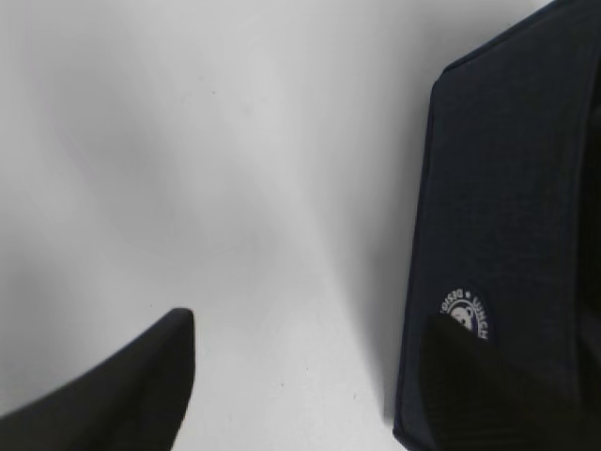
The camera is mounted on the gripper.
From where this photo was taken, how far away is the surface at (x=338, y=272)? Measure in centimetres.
29.1 centimetres

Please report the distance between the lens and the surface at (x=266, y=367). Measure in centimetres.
27.6 centimetres

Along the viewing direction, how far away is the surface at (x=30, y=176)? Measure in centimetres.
28.0 centimetres

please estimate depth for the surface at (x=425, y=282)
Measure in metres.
0.273 metres

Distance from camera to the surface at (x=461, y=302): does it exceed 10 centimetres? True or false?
True

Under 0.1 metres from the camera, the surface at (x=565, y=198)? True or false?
False

